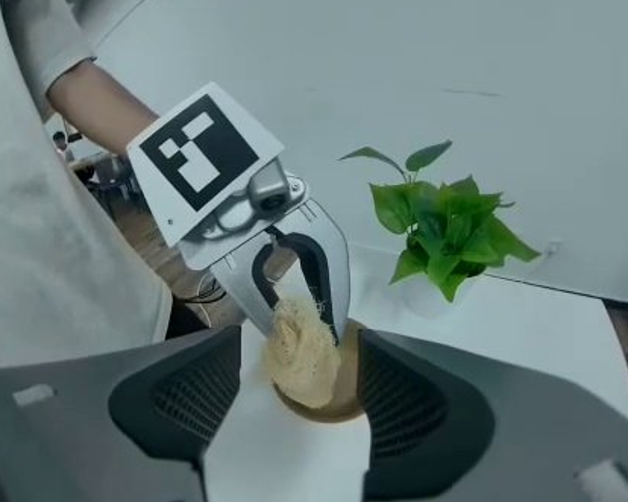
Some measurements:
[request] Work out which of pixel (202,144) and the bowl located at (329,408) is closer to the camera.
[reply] pixel (202,144)
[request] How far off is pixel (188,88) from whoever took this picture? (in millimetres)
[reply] 1345 mm
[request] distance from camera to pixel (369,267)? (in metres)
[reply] 0.390 m
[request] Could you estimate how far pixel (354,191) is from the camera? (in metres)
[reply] 1.311 m
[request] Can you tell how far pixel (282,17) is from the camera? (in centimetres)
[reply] 84.5 cm
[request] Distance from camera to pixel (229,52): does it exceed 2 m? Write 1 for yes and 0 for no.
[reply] 0
